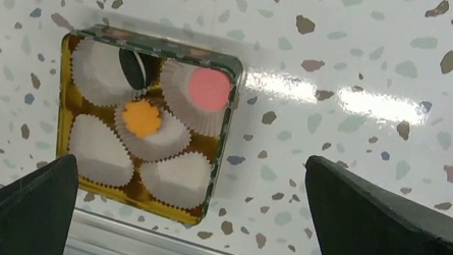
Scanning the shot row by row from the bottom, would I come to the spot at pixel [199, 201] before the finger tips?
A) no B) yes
B) yes
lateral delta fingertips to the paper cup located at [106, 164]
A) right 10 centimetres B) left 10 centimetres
B) left 10 centimetres
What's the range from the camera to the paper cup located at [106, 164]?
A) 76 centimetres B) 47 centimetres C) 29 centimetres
B) 47 centimetres
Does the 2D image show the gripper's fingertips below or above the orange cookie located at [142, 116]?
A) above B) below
B) below
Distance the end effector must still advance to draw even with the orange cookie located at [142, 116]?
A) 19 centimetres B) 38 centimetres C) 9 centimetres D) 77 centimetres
A) 19 centimetres
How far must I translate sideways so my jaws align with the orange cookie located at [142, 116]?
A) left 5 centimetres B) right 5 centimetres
A) left 5 centimetres
